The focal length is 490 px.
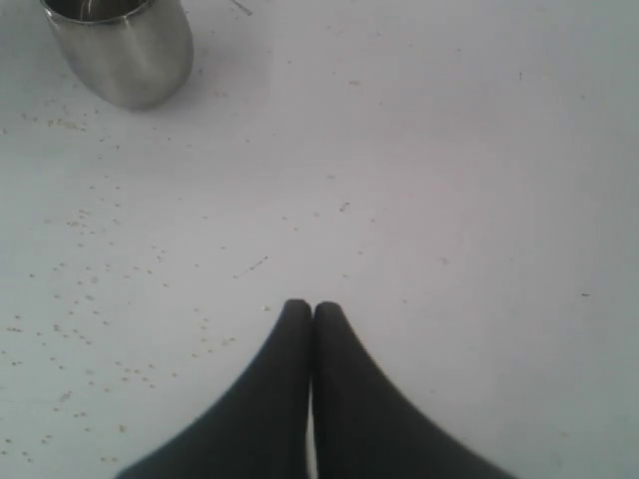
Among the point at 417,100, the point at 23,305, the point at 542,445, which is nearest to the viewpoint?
the point at 542,445

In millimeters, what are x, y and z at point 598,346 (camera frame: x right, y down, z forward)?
(141, 64, 251)

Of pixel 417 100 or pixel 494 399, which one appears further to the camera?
pixel 417 100

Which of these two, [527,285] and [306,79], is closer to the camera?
[527,285]

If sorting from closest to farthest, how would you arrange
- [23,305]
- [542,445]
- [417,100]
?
[542,445] < [23,305] < [417,100]

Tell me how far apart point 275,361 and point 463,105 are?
10.76 inches

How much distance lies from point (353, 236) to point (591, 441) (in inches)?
5.93

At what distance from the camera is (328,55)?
341 millimetres

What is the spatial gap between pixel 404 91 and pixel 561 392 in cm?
19.9

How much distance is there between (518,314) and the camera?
0.259m

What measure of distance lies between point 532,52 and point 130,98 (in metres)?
0.267

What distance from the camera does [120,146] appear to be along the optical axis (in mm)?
308

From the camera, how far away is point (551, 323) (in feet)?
0.842

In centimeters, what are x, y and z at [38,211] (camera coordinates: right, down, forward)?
(-16.2, -0.5, 28.8)

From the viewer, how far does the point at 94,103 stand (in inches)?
12.71

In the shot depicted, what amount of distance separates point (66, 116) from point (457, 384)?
283 millimetres

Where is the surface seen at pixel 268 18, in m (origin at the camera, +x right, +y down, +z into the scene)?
(-0.037, -0.145, 0.358)

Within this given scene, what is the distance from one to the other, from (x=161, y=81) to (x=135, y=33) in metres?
0.035

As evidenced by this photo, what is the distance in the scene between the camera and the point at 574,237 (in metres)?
0.278

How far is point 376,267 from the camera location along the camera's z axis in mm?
271

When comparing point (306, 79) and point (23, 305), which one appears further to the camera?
point (306, 79)

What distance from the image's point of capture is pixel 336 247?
0.276 metres

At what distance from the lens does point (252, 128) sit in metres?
0.314
